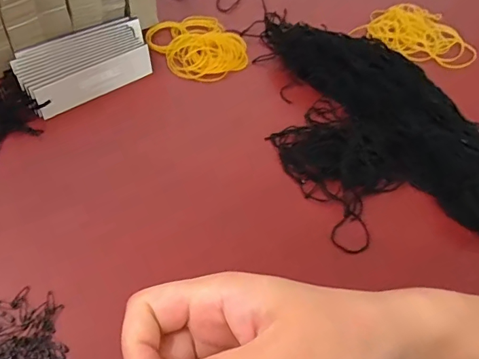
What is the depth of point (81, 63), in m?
0.44
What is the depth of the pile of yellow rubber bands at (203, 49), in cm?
49.0
